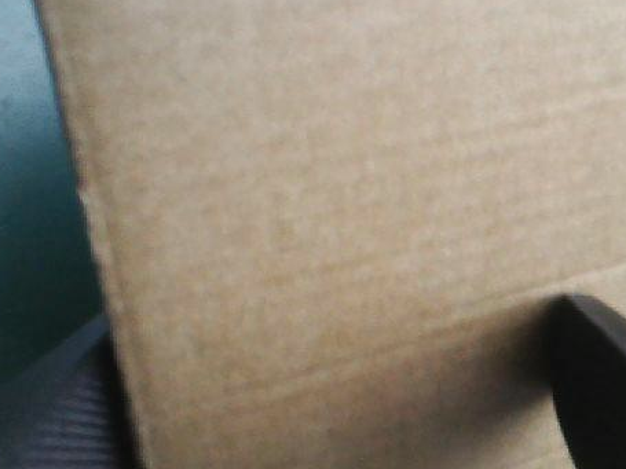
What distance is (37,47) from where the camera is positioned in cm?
28.2

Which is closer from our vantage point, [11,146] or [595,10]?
[595,10]

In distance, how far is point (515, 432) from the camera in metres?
0.12

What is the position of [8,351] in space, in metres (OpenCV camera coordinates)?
(-0.113, 0.043, 0.268)

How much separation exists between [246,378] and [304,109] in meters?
0.04

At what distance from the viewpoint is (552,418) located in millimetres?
127

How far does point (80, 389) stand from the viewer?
9.6cm

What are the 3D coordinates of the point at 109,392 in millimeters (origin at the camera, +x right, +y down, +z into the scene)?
(-30, 23, 105)

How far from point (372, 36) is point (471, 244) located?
3.7 centimetres

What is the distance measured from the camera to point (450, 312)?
11.1 centimetres

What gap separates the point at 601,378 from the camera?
101mm

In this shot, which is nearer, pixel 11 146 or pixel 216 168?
pixel 216 168

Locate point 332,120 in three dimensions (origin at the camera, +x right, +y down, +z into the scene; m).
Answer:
(0.003, -0.016, 0.092)

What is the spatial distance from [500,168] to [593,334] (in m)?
0.03

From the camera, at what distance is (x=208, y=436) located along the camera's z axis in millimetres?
104

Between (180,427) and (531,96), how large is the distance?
0.07m

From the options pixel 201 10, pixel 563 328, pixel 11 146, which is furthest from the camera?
pixel 11 146

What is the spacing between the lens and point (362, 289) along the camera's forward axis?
10.4cm

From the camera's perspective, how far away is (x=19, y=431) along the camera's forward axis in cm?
8.2

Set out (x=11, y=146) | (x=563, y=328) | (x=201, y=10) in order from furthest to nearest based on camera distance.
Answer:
1. (x=11, y=146)
2. (x=563, y=328)
3. (x=201, y=10)

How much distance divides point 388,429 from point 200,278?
0.04 meters

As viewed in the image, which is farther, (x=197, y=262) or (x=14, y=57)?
(x=14, y=57)
